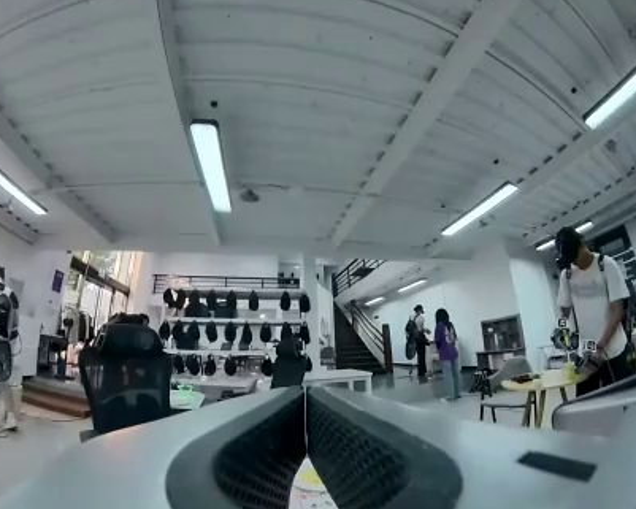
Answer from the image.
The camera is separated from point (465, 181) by 9.4 feet.
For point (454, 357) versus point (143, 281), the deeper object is point (143, 281).
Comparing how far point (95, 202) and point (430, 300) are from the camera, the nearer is point (95, 202).
